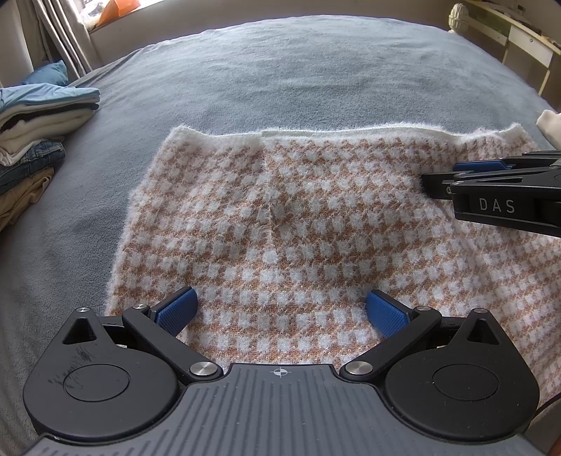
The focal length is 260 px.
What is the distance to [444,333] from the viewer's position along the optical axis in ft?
0.27

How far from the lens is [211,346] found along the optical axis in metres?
0.13

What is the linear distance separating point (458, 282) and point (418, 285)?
0.03 m

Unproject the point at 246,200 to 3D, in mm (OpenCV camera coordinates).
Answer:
(-22, -18, 172)

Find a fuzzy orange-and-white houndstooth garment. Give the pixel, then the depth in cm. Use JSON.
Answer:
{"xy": [298, 218], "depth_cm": 15.5}

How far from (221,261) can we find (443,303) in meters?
0.14

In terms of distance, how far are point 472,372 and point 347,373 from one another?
0.123 ft

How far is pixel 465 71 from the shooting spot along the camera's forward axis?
0.36m

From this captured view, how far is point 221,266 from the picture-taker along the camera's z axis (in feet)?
0.49

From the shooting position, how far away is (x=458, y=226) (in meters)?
0.15

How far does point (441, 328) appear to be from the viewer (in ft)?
0.27

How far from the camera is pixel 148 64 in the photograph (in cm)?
48.0

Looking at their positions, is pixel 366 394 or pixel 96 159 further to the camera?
pixel 96 159

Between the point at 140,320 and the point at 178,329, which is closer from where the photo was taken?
the point at 140,320

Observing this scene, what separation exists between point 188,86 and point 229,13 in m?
1.12

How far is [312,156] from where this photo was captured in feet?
0.56

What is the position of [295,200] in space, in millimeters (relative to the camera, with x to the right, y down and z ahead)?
(9, -17, 158)

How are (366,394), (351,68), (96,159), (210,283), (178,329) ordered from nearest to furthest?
(366,394) → (178,329) → (210,283) → (96,159) → (351,68)
